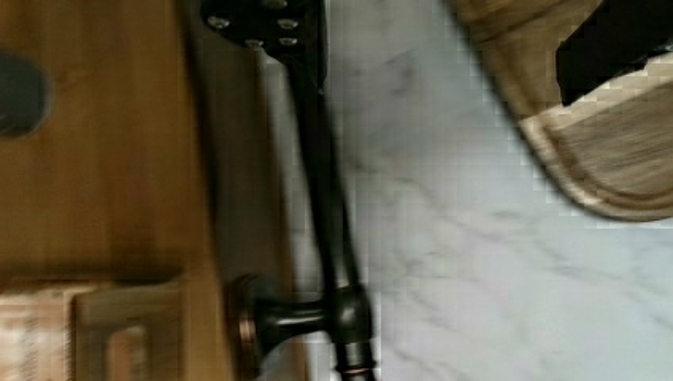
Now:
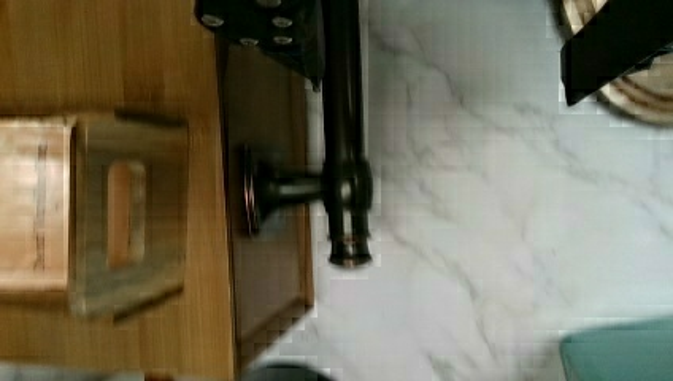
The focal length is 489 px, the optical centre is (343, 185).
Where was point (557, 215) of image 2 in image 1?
[554, 315]
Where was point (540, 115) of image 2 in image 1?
[520, 217]
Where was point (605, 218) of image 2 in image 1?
[601, 313]
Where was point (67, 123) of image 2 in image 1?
[64, 297]
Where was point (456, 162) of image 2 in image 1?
[447, 271]
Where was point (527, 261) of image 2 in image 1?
[533, 366]
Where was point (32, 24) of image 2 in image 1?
[15, 184]
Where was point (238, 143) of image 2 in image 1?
[233, 282]
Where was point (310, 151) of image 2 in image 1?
[299, 273]
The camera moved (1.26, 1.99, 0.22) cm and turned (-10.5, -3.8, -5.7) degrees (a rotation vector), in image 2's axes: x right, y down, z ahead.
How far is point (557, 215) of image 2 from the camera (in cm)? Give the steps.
Same point in image 1: (554, 315)
Lens distortion: small
Without the rotation = (554, 315) rotated by (10.5, 3.8, 5.7) degrees = (576, 247)
Shift in y = 247 - 215 = 32 px
Pixels from centre = 247 - 185 = 62 px
Depth = (focal length * move down - pixels from centre * move ahead) / shift = (489 * 1.99 - 62 * 0.22) / 32 = (973.11 - 13.64) / 32 = 959.47 / 32 = 30.0 cm
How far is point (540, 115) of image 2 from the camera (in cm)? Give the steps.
Same point in image 1: (520, 217)
Lens distortion: small
Without the rotation = (520, 217) rotated by (10.5, 3.8, 5.7) degrees = (558, 147)
Shift in y = 147 - 115 = 32 px
Pixels from centre = 147 - 185 = -38 px
Depth = (focal length * move down - pixels from centre * move ahead) / shift = (489 * 1.99 - (-38) * 0.22) / 32 = (973.11 - (-8.36)) / 32 = 981.47 / 32 = 30.7 cm
